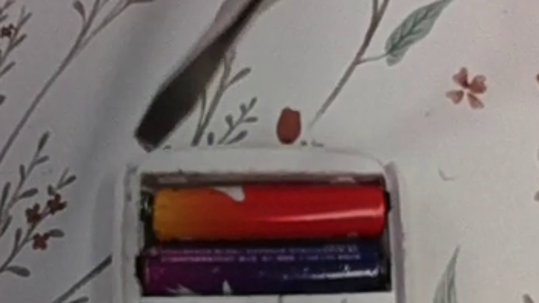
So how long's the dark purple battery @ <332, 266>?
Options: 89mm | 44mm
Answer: 44mm
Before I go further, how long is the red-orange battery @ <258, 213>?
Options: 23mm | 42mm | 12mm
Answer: 42mm
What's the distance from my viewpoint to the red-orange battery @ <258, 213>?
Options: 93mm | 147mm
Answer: 93mm
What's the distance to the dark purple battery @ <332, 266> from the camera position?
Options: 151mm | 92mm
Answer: 92mm
